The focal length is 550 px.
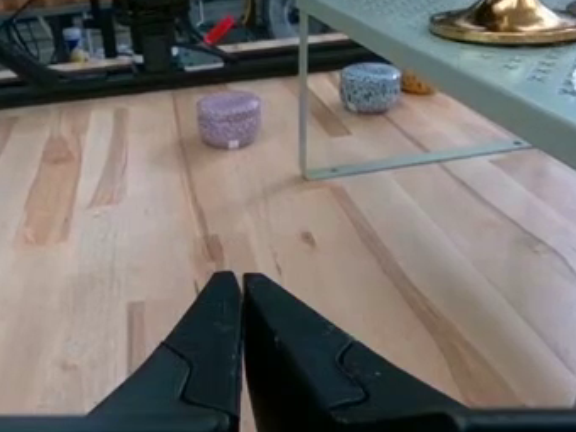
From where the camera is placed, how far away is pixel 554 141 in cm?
18.1

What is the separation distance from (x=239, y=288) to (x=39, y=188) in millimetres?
414

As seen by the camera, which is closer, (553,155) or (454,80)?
(553,155)

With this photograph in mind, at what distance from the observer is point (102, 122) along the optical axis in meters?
0.582

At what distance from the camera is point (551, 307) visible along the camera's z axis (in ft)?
1.100

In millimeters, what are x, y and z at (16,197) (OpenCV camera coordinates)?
(-233, -16, 442)

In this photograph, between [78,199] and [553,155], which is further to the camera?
[78,199]

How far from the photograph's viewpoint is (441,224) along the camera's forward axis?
409mm

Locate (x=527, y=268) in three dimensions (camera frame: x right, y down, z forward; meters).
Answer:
(0.144, 0.032, 0.366)

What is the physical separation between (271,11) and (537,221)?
126.27 inches

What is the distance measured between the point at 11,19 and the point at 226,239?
54.11 inches

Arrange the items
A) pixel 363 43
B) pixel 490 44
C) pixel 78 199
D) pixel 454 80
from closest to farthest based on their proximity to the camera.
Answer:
pixel 454 80
pixel 490 44
pixel 363 43
pixel 78 199

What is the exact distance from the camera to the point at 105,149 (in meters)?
0.521

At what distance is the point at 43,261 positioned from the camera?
365 mm

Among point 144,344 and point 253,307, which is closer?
point 253,307

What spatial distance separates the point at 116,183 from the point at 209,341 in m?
0.414

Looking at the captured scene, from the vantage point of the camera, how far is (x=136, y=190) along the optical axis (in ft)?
1.478

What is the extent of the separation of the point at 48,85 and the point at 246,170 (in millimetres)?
327

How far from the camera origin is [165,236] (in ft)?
1.291

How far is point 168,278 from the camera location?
353 mm

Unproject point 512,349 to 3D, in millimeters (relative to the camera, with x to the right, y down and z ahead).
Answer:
(114, 69, 307)

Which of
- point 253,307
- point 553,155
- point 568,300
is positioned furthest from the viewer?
point 568,300

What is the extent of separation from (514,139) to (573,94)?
1.131ft
